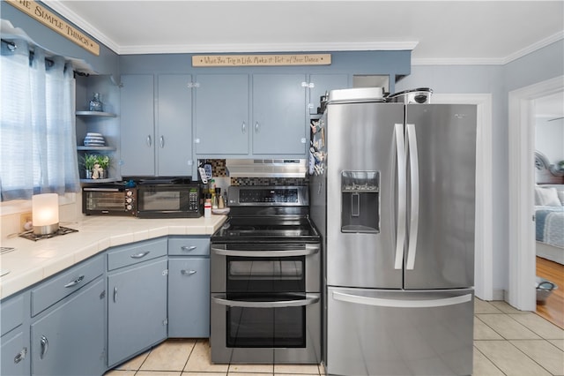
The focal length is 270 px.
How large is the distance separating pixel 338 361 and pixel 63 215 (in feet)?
7.87

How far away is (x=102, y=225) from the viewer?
6.81 feet

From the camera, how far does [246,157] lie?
2416 millimetres

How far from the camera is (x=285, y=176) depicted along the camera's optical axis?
2416mm

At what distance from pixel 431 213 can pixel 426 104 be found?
671mm

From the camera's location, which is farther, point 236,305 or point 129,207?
point 129,207

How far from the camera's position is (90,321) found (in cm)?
158

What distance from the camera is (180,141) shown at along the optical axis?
243 cm

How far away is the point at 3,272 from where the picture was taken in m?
1.16

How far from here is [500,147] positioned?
2.79 meters

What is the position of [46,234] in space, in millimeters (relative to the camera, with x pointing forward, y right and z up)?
(1724, -1506, -296)

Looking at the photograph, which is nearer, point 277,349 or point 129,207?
point 277,349

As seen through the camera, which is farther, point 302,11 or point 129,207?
point 129,207

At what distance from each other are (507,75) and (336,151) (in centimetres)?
240

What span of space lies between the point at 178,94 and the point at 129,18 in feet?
2.07

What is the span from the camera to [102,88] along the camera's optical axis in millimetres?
2449

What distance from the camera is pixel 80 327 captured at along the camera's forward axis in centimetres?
151

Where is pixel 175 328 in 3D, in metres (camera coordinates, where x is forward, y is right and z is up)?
(2.07, -0.81, -1.08)

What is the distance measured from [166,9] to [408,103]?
1.77 m

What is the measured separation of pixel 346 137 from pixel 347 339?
1.30 m

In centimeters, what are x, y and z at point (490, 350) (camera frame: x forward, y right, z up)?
(207, 160, -125)
